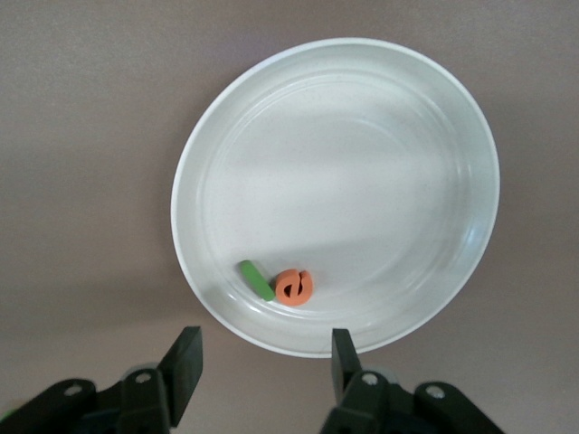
Along the viewing direction, how far away is the spot at (313, 187) in inches? Return JSON.
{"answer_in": 8.7}

How long would a straight line from the spot at (9, 322) to the spot at (455, 244) be in inches? Return JSON.
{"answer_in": 11.9}

Which is farther away in this picture, the spot at (455, 244) or the spot at (128, 135)? Return JSON.
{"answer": "spot at (455, 244)"}

For this image, determine the depth of the spot at (14, 211). Answer in inches. Return JSON.
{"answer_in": 8.2}

How far is the spot at (48, 182) from where the picture was taken in inches? Return JSON.
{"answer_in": 8.0}

